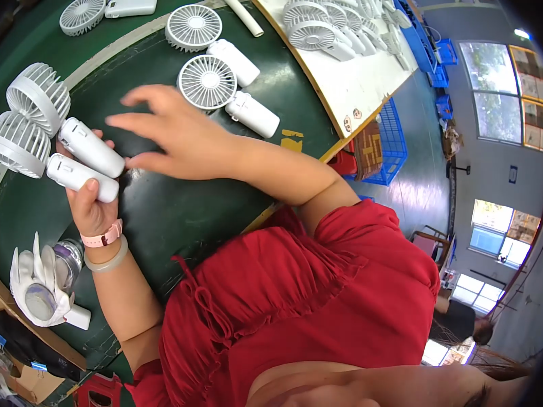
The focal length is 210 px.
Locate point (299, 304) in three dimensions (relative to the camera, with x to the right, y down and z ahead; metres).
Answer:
(0.028, 0.096, 0.182)

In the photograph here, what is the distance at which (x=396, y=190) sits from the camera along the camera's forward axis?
193.6 cm

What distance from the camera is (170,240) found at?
1.014ft

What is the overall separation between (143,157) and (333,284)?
0.225 m

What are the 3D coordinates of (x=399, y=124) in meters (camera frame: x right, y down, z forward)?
(0.891, -0.553, 1.178)

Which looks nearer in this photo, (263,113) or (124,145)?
(124,145)

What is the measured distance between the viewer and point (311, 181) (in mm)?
303

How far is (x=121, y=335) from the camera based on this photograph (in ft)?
0.701

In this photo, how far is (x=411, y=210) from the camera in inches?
86.40

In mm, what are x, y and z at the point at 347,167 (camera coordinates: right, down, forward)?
(345, -166, 900)

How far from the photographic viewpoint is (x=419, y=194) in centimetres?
225.0

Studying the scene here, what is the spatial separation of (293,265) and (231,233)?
18.2 cm

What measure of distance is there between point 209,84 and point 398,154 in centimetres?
152.5

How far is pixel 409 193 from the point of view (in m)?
2.118

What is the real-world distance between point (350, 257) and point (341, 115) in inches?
13.16

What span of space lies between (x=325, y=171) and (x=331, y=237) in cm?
13.0

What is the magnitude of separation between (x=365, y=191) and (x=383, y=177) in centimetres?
35.4

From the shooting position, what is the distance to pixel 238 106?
0.293 meters

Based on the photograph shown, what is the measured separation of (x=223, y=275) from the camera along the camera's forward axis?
215mm
